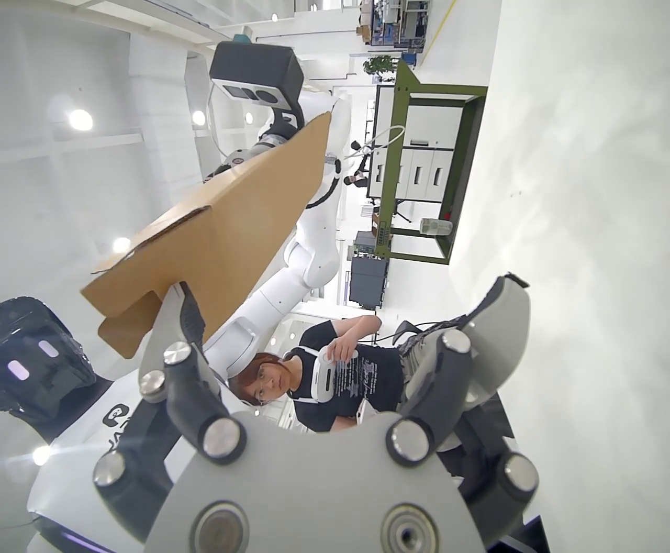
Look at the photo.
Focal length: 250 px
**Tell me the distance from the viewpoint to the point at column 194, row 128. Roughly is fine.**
443cm.

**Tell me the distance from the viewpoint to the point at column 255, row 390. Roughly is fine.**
82cm.

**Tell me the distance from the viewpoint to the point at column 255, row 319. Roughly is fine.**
57cm.

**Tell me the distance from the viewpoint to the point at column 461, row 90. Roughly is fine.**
82cm.

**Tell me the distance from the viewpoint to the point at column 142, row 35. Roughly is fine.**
345cm.

